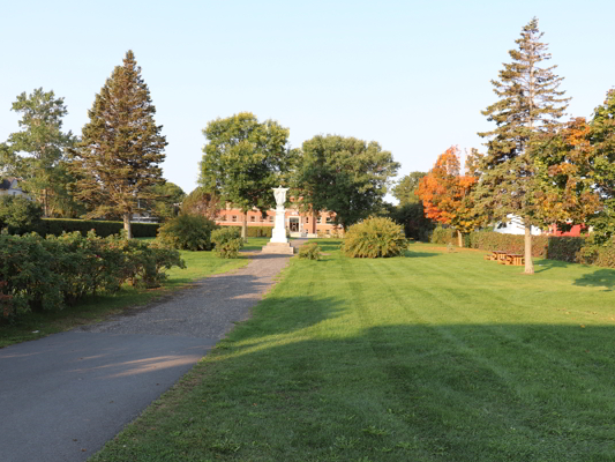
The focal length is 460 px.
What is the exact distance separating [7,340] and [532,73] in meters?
22.9

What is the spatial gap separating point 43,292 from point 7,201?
2979cm

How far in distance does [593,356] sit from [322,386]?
3.85 m

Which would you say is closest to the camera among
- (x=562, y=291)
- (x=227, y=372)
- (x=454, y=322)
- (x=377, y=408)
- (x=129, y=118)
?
(x=377, y=408)

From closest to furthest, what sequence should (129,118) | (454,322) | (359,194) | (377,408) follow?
(377,408) → (454,322) → (129,118) → (359,194)

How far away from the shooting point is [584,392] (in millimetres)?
4616

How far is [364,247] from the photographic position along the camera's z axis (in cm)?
2592

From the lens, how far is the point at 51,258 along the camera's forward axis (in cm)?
776

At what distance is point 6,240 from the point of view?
284 inches

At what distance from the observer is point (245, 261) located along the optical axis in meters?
22.7

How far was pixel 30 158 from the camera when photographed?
5076cm

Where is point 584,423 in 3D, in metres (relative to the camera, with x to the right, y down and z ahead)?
(2.33, 1.62, 3.82)

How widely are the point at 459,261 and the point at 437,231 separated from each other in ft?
84.1

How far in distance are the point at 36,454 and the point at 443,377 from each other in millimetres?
3919

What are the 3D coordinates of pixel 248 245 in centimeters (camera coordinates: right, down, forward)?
(-496, 122, 3865)

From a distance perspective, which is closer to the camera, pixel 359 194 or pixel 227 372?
pixel 227 372

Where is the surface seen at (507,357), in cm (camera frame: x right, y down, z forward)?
(261, 165, 595)

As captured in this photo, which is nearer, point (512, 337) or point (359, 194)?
point (512, 337)

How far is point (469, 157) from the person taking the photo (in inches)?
1041

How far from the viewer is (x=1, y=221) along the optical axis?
99.5 ft

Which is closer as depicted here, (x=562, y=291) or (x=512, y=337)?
(x=512, y=337)

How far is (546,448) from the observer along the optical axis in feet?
11.0

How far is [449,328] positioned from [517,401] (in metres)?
3.53
